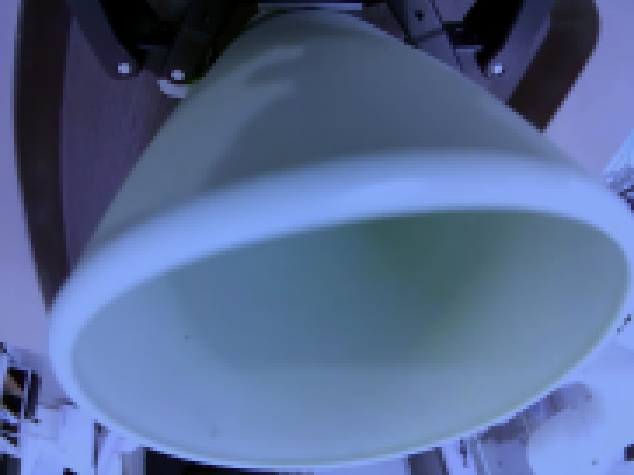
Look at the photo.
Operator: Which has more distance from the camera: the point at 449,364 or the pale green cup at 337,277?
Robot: The pale green cup at 337,277
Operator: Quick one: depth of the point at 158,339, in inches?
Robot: 3.4 inches
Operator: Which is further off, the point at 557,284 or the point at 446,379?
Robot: The point at 446,379
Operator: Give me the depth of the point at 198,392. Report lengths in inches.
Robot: 3.6 inches
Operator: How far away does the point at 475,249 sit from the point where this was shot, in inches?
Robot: 3.9 inches
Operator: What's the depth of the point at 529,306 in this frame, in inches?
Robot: 3.2 inches
